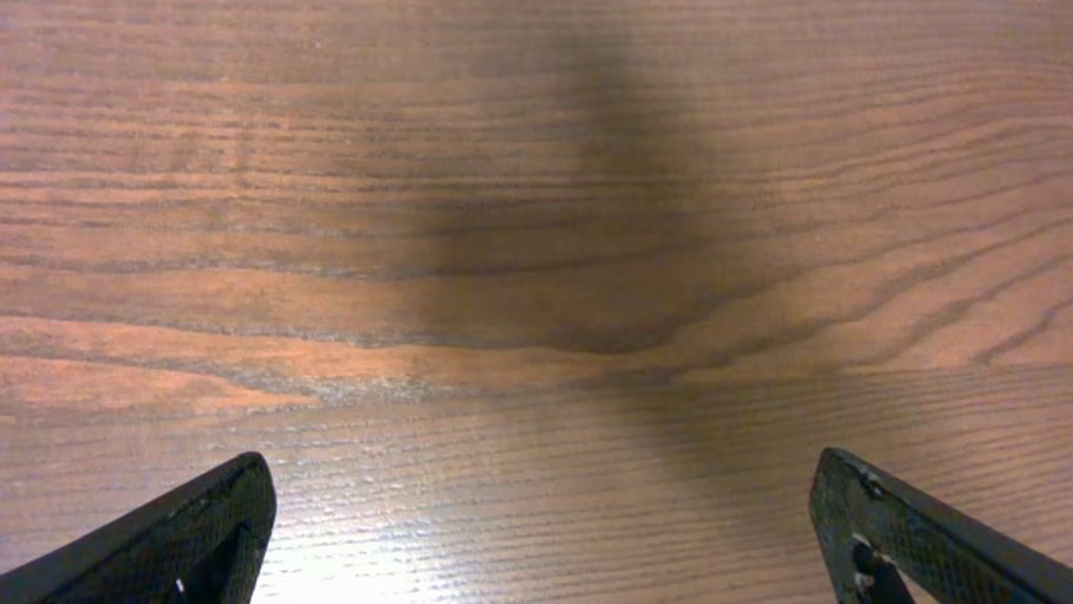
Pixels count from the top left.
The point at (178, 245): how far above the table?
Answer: 0 millimeters.
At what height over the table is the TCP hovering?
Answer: 117 millimeters.
